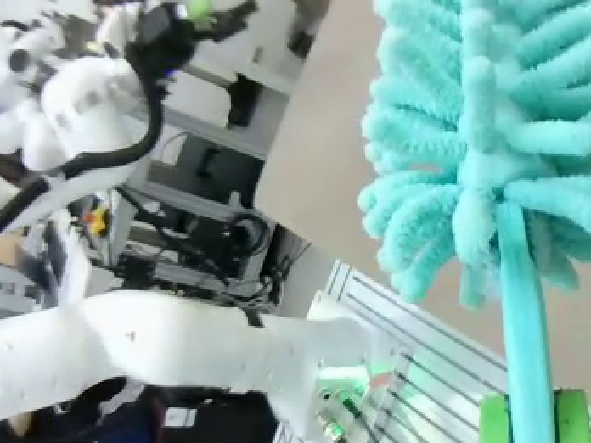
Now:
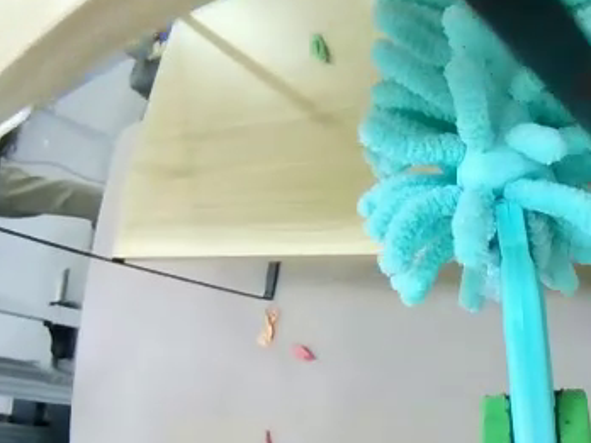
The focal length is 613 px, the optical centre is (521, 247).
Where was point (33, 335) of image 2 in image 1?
[215, 97]
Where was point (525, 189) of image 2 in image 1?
moved
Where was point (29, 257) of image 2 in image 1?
hidden
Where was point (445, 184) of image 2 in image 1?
moved
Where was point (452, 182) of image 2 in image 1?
moved
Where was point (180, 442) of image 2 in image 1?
hidden
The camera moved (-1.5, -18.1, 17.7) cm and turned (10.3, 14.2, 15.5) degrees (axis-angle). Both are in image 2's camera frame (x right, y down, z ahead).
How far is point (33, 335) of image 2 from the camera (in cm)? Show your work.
In image 1: (215, 97)
Lens distortion: too large to triangulate
Depth by eye ≈ 225.6 cm
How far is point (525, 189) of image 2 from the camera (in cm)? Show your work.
In image 1: it moved, so can't triangulate
Depth by eye ≈ 14.4 cm
